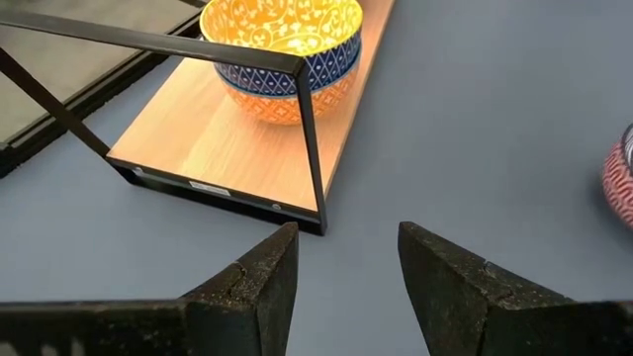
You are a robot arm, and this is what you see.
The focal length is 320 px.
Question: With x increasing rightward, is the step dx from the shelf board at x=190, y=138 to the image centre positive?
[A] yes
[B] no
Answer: [A]

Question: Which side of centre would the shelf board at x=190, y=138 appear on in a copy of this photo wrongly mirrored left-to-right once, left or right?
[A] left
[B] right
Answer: [B]

